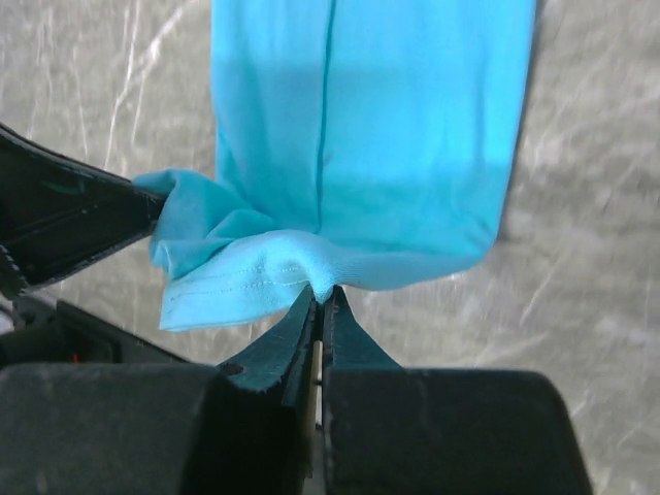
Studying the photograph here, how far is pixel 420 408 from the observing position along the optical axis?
0.104ft

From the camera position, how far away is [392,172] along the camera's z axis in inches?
9.49

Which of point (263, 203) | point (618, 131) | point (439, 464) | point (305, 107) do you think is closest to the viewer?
point (439, 464)

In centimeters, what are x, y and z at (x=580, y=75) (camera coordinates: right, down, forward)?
(11.5, -8.1, 19.1)

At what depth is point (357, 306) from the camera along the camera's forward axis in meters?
0.27

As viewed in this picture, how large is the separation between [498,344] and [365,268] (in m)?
0.12

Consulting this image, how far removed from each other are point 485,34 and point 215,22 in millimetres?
184

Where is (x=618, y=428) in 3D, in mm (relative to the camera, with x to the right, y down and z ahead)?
(145, 95, 208)

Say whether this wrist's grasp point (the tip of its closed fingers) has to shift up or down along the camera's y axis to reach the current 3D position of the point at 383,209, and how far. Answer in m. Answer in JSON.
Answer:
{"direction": "up", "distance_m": 0.040}

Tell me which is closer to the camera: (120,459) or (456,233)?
(120,459)

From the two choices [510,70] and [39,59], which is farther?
[39,59]

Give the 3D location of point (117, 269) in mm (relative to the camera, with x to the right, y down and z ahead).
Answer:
(-218, 24, 396)

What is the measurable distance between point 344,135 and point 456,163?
0.07 meters

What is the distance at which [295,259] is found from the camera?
143mm

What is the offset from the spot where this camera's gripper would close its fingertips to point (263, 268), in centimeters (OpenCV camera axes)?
(-2.4, -1.0, 0.8)

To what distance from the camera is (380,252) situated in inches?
9.73

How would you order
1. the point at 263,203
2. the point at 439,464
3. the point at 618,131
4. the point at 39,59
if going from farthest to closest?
the point at 39,59 → the point at 263,203 → the point at 618,131 → the point at 439,464

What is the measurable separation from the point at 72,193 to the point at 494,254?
0.714 feet

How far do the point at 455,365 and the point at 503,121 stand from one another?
0.467 feet

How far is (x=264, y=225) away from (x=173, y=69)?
16.5cm

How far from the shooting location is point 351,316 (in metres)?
0.11

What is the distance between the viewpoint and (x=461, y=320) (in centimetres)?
23.9

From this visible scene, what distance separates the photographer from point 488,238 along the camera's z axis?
0.22 m

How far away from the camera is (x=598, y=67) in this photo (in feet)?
0.61

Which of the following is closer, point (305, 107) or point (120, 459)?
point (120, 459)

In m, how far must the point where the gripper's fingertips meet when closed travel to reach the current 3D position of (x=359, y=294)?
0.12

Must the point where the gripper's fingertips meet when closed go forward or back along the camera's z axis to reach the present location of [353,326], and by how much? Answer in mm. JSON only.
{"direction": "back", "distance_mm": 48}
